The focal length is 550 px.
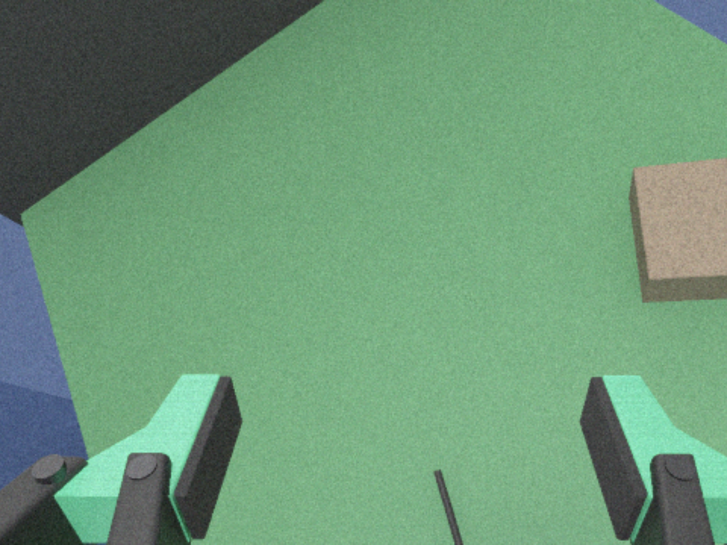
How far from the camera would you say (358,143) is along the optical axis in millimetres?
523

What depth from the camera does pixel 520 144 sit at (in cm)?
46.0

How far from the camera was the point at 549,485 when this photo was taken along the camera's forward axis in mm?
344

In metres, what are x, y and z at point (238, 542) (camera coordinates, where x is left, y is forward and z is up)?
(0.088, 0.401, -0.193)

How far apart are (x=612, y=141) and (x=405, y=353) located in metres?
0.241

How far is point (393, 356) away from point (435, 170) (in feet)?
0.560

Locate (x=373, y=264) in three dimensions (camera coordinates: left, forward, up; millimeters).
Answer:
(-9, 460, 7)

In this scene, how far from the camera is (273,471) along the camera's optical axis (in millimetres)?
414

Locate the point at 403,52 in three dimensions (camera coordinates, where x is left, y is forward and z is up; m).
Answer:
(-0.041, 0.554, 0.224)

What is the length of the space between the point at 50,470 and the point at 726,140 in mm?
468

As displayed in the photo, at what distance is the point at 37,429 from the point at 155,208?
0.470 metres

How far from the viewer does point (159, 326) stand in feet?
1.673

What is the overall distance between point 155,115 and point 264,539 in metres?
0.466

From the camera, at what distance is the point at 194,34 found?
0.591m

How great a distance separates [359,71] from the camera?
0.563 m

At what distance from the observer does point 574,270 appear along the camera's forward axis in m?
0.397

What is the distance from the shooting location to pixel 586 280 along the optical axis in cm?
39.1

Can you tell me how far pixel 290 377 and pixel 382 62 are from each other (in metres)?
0.328
